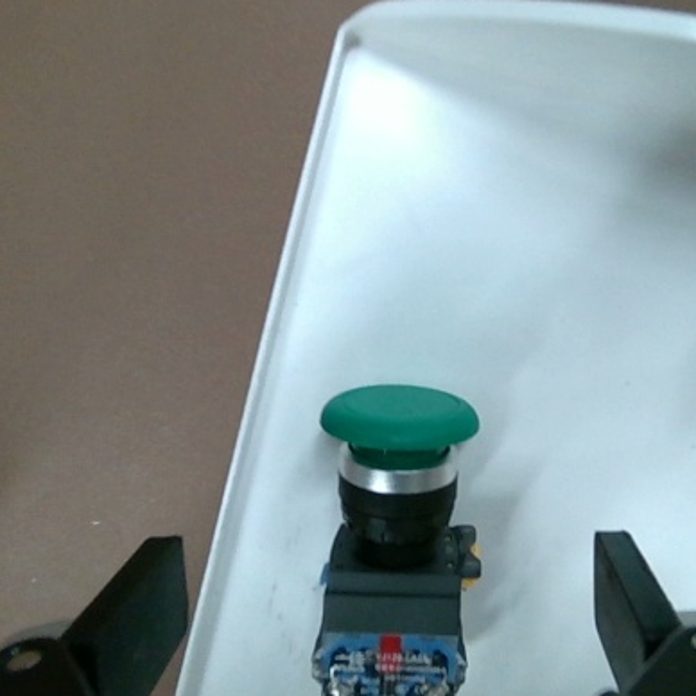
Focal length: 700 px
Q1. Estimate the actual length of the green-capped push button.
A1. Approx. 36 millimetres.

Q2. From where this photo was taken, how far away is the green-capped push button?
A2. Approx. 157 millimetres.

